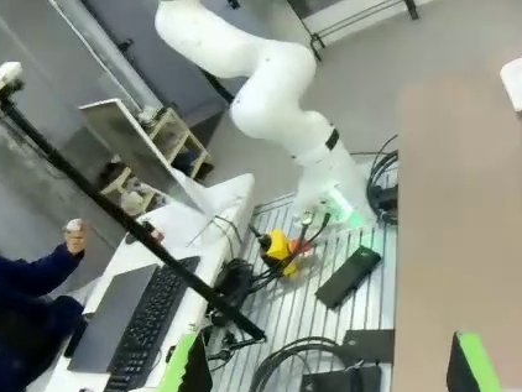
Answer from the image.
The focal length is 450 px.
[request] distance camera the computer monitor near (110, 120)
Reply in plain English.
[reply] In this image, the depth of the computer monitor near (110, 120) is roughly 41.3 inches.
